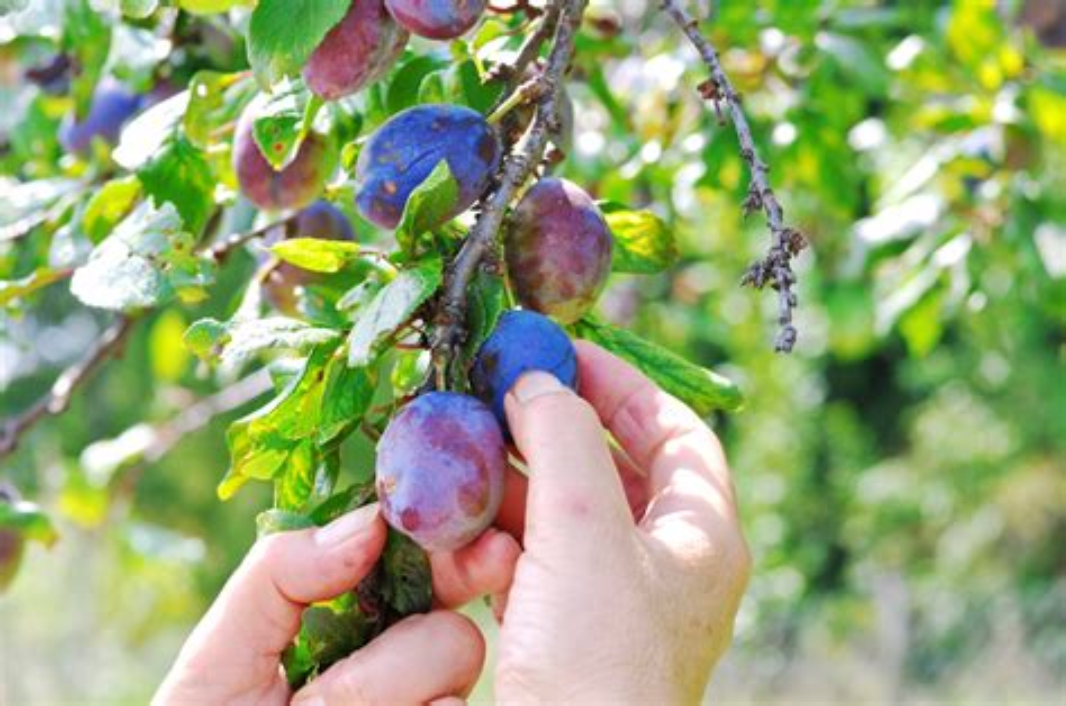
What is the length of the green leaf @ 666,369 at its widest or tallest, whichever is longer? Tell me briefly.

6.0 centimeters or so.

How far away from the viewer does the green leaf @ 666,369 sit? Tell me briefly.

Close to 76.9 centimeters.

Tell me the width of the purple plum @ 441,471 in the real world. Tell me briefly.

3.6 centimeters wide.

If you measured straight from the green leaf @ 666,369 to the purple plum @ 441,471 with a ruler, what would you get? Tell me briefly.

My estimate is 14.8 centimeters.

